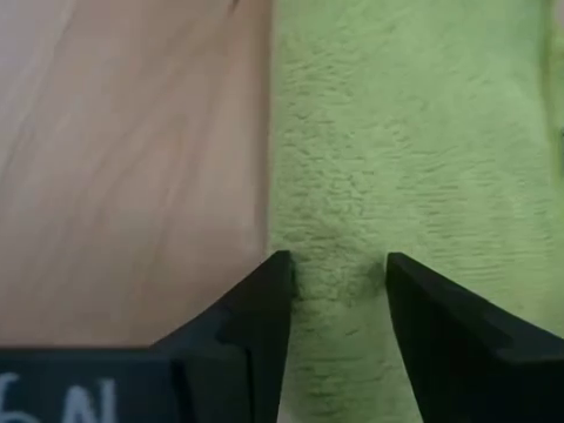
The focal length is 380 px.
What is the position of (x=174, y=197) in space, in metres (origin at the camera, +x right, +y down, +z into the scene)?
(-0.032, -0.004, 0.116)

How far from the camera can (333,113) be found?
12.9 cm

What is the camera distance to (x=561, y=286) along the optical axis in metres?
0.135

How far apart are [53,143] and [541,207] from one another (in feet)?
0.548

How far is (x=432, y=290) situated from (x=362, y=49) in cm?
9.5

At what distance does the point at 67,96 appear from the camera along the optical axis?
0.369 ft

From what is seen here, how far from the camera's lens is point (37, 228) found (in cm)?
10.5

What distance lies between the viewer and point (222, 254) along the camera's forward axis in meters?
0.118

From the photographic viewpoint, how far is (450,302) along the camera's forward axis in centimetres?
7.2

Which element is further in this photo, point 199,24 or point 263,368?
point 199,24

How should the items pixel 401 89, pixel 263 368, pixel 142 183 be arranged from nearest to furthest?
pixel 263 368 → pixel 142 183 → pixel 401 89

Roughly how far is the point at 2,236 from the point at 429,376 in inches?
4.35

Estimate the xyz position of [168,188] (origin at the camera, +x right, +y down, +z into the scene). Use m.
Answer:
(-0.034, -0.007, 0.116)

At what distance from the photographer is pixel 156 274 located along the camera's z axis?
0.112m

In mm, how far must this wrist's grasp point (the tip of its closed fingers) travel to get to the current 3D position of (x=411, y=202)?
41

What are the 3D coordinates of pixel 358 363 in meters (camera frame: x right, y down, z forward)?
(0.024, 0.047, 0.115)

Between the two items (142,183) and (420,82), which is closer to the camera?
(142,183)

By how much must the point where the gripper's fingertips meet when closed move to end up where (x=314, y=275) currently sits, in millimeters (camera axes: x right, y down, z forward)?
(-6, 1, 8)

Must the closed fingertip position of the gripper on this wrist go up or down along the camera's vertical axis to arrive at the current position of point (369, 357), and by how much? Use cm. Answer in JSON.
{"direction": "down", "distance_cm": 2.7}

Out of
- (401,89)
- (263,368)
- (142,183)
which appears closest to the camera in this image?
(263,368)

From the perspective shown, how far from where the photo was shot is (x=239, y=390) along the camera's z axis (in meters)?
0.064

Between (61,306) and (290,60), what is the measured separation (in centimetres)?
10.3

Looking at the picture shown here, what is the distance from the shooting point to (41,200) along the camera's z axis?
0.349 ft

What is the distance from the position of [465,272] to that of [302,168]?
0.067 m

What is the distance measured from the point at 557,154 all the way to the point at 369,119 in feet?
0.269

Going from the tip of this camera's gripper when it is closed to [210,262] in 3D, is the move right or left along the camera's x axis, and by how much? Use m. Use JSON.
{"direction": "left", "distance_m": 0.037}
